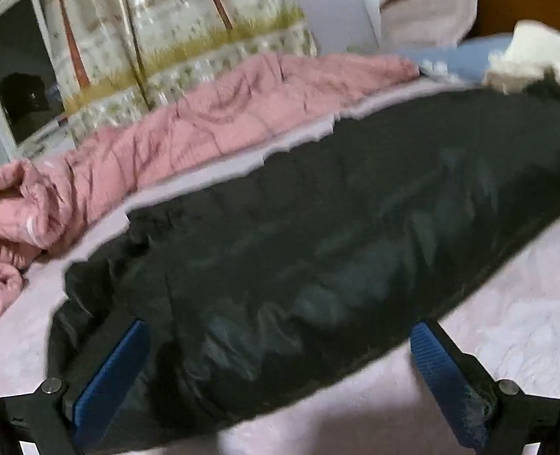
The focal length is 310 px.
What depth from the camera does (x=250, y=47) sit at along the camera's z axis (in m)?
1.229

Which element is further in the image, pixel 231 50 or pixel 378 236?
pixel 231 50

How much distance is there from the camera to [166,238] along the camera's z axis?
9.03 inches

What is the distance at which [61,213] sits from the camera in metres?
0.509

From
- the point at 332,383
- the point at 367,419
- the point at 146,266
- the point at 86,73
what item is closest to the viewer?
the point at 367,419

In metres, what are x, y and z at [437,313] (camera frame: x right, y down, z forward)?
(0.079, 0.043, 0.137)

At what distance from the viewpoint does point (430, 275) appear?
5.00 inches

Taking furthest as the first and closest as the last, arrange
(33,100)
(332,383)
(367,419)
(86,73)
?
(33,100) → (86,73) → (332,383) → (367,419)

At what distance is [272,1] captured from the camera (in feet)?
3.753

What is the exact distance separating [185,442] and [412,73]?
896 mm

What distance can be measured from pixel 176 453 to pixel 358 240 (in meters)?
0.142

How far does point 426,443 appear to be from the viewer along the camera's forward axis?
91 millimetres

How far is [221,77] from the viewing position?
33.96 inches

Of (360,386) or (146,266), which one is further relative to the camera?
(146,266)

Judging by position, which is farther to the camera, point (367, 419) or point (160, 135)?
point (160, 135)

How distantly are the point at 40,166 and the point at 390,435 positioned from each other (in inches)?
33.49

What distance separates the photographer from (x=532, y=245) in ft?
0.480

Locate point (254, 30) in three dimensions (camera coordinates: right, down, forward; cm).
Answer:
(-11.1, -88.2, 117.8)

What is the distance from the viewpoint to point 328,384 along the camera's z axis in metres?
0.135

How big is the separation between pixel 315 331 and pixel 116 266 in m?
0.155

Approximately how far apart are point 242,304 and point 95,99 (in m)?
1.312

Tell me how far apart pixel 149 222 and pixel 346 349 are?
0.210 meters

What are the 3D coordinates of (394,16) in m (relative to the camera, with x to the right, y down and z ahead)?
(0.515, -0.949, 1.080)
